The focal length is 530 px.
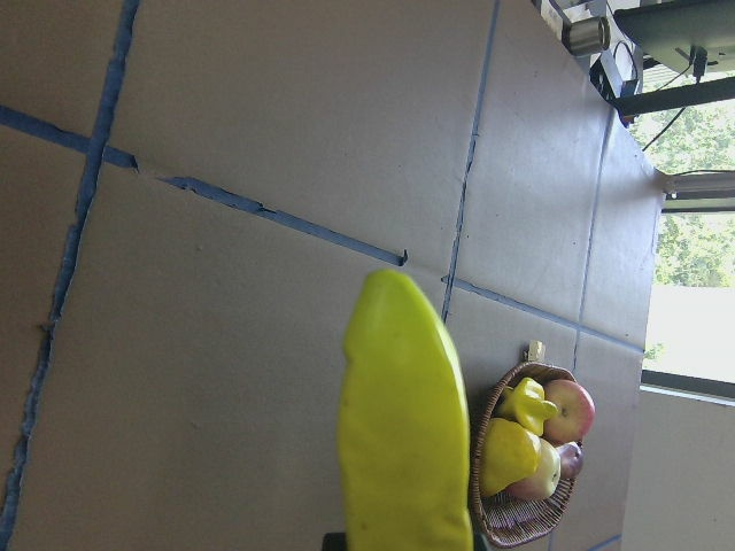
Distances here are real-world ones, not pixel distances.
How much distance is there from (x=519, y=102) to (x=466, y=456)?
65.8 centimetres

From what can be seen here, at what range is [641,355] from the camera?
3.872ft

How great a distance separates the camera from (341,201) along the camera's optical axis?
1.559 ft

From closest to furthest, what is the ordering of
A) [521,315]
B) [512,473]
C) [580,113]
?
[512,473], [521,315], [580,113]

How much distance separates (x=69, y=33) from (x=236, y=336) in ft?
0.72

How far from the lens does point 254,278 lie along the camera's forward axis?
16.16 inches

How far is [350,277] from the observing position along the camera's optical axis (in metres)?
0.49

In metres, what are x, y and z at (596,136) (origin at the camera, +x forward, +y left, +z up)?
(0.918, -0.393, 0.245)

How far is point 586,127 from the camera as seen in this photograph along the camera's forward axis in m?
0.88

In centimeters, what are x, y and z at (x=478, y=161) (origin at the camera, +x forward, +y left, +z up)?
(64.0, -13.2, 14.1)

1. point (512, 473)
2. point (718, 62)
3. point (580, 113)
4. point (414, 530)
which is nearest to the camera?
point (414, 530)

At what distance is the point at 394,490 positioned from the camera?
13.8cm

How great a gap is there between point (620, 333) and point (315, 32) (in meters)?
0.89

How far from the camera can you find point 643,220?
114.6 centimetres

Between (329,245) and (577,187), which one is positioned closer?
(329,245)

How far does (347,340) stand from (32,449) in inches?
10.02

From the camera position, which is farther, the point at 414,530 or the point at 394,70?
the point at 394,70

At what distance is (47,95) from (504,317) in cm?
56.7

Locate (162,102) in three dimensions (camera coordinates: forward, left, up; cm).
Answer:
(35.0, 13.5, 11.5)

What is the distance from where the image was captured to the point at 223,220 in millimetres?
388

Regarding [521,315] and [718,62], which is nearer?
[521,315]

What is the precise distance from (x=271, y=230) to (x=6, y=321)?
18.8 cm

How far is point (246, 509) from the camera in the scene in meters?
0.42
